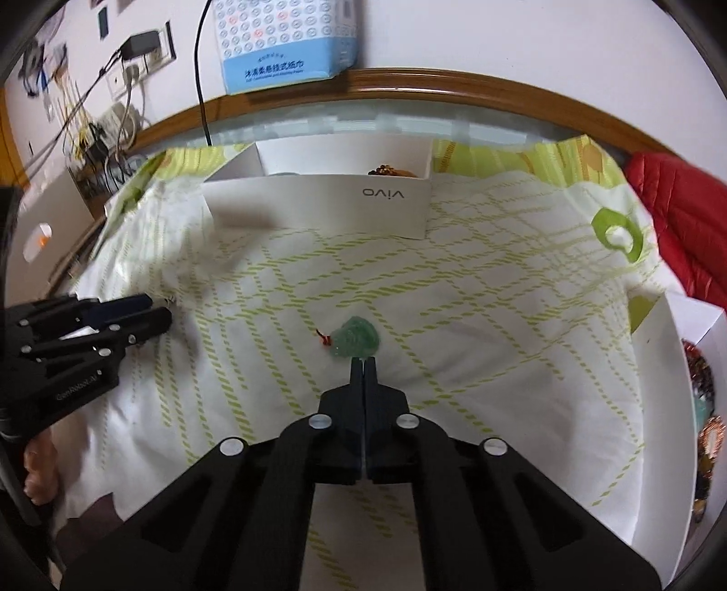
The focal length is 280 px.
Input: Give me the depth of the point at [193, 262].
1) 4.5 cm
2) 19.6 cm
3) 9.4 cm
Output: 2) 19.6 cm
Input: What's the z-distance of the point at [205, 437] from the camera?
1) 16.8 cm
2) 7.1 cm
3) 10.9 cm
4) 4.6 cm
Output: 3) 10.9 cm
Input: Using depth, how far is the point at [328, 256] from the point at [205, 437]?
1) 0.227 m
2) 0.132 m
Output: 2) 0.132 m
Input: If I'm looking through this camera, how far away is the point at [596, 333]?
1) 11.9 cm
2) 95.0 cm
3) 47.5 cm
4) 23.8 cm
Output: 1) 11.9 cm
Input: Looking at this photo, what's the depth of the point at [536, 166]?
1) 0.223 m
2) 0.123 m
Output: 1) 0.223 m
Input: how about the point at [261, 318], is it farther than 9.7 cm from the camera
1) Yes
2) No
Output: 1) Yes
